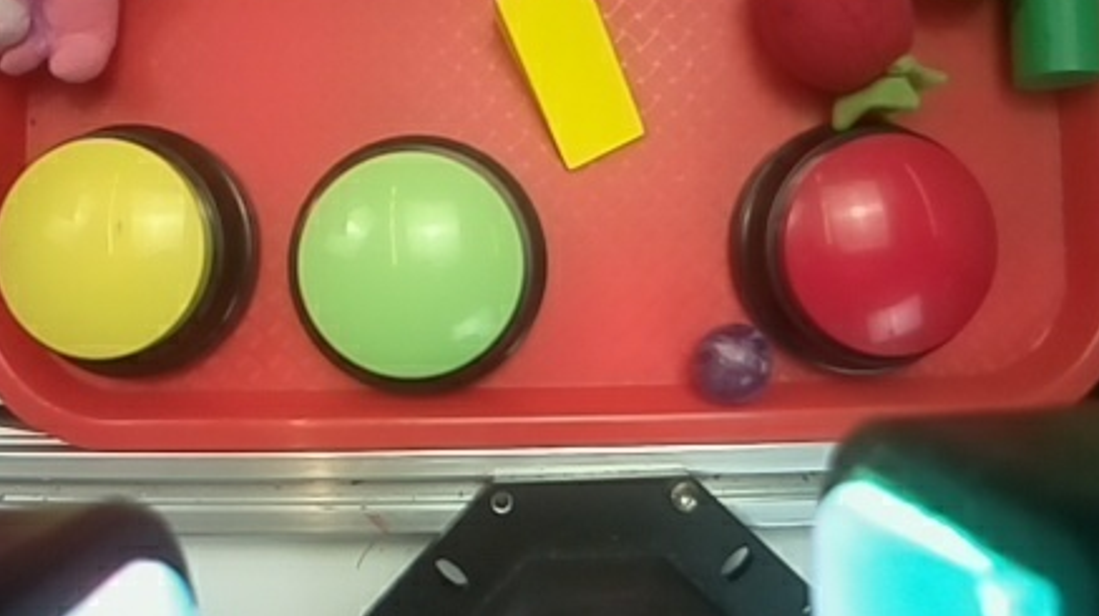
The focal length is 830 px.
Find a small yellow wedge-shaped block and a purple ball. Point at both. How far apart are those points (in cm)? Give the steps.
Small yellow wedge-shaped block: pixel (569, 61), depth ≈ 27.5 cm
Purple ball: pixel (733, 368), depth ≈ 27.0 cm
Gap in the image plane ≈ 11.4 cm
Depth gap = 27.5 - 27.0 = 0.5 cm
Distance = sqrt(gap in the image plane^2 + depth gap^2) = sqrt(11.4^2 + 0.5^2) = 11.4 cm
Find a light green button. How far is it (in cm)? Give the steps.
Location: (411, 262)
Edge pixels: (292, 262), (541, 262)
Size in the image = 541 - 292 = 249 px
True size ≈ 7.8 cm
Distance = focal length * true size / size in the image = 830 * 7.8 / 249 = 26.0 cm
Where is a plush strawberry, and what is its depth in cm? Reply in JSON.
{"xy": [833, 6], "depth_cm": 25.7}
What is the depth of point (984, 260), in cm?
26.0
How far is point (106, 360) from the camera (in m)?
0.270
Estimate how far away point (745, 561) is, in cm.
26.5
